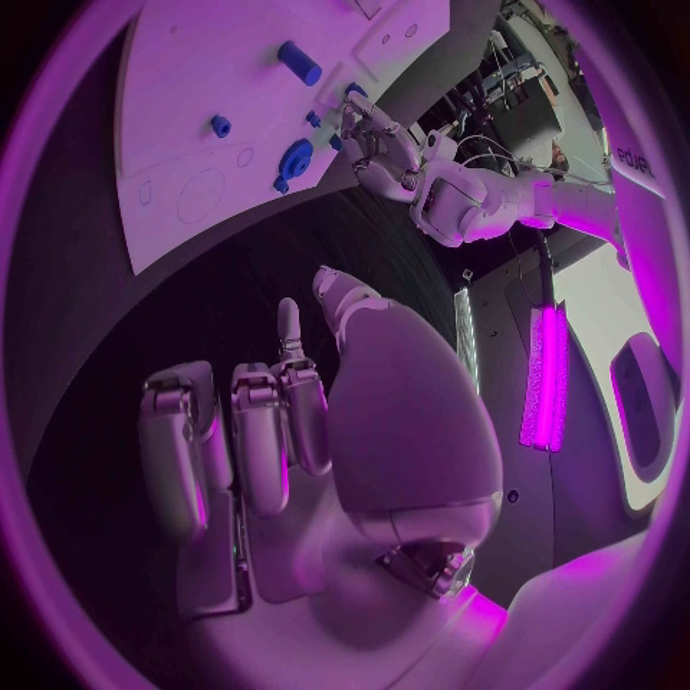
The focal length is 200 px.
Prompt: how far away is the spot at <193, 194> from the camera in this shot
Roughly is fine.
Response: 148 mm

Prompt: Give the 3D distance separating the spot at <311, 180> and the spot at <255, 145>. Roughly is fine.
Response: 218 mm

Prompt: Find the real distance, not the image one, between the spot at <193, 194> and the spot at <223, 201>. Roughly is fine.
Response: 56 mm

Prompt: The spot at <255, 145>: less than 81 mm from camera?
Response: No

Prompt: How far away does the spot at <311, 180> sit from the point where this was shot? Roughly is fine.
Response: 359 mm

